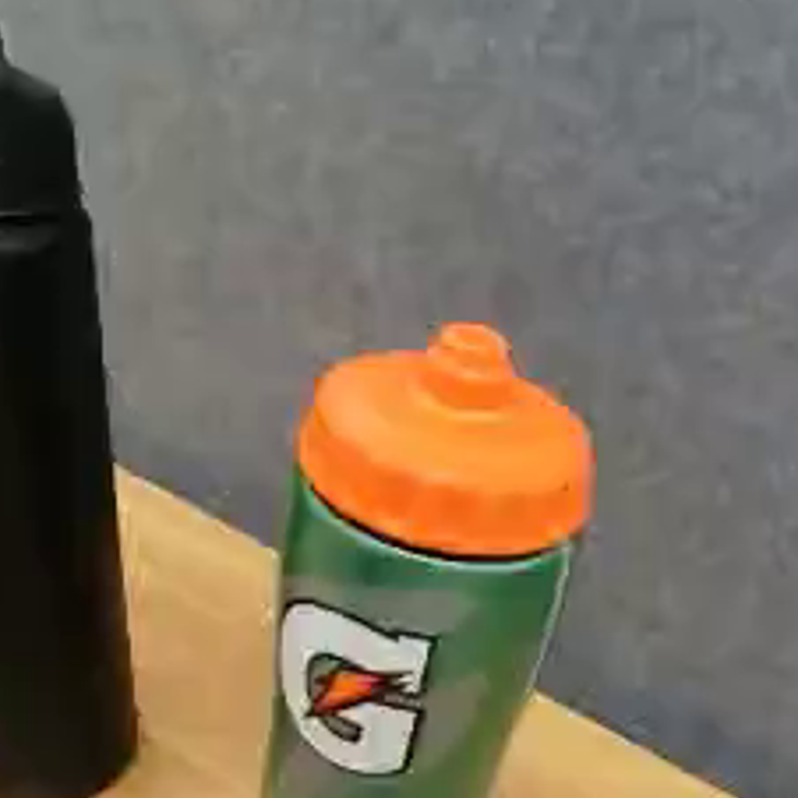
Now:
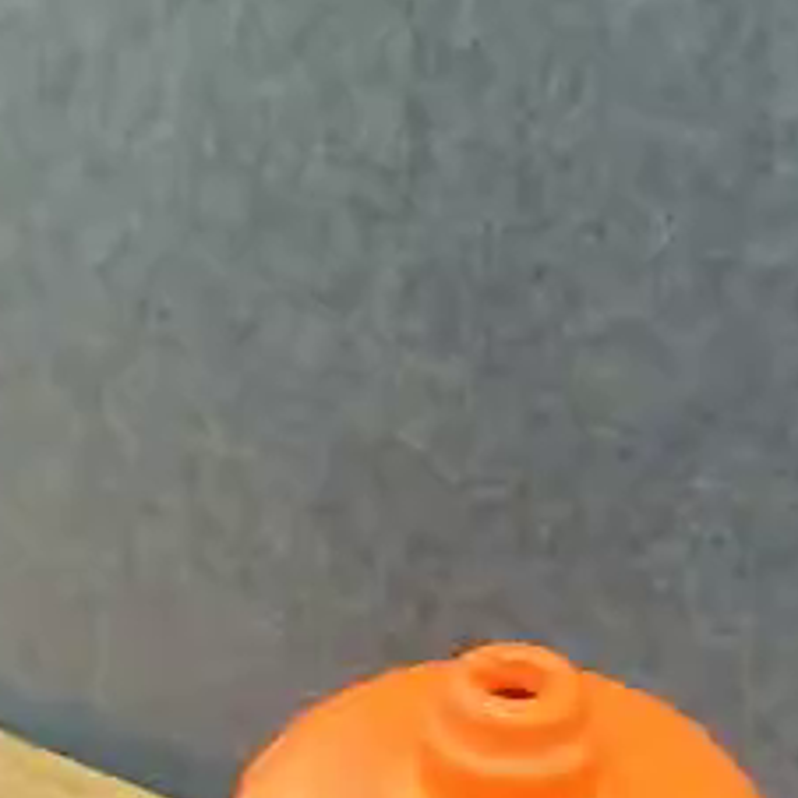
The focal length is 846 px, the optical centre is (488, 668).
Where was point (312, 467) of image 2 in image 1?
[417, 184]
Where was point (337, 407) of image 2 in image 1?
[458, 125]
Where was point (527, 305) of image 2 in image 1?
[668, 52]
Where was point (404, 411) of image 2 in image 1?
[523, 140]
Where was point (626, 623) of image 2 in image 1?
[676, 385]
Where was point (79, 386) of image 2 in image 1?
[197, 58]
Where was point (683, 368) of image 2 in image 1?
[792, 141]
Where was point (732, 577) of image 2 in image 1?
[782, 353]
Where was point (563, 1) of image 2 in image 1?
out of view
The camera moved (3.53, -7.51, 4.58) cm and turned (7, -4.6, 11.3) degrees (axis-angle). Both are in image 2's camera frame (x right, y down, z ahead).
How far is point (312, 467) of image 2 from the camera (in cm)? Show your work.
Match in image 1: (417, 184)
Lens distortion: small
Corrected for the turn = (417, 184) rotated by (-7, 4.6, -11.3) degrees = (409, 330)
Disparity in y = 330 - 467 = -137 px
Pixels from centre = 330 - 668 = -338 px
Depth = (focal length * move down - pixels from centre * move ahead) / disparity = (846 * (-7.51) - (-338) * 4.58) / (-137) = (-6353.46 - (-1548.04)) / (-137) = -4805.42 / (-137) = 35.1 cm
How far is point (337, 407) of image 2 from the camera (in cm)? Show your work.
Match in image 1: (458, 125)
Lens distortion: small
Corrected for the turn = (458, 125) rotated by (-7, 4.6, -11.3) degrees = (437, 271)
Disparity in y = 271 - 407 = -136 px
Pixels from centre = 271 - 668 = -397 px
Depth = (focal length * move down - pixels from centre * move ahead) / disparity = (846 * (-7.51) - (-397) * 4.58) / (-136) = (-6353.46 - (-1818.26)) / (-136) = -4535.2 / (-136) = 33.3 cm
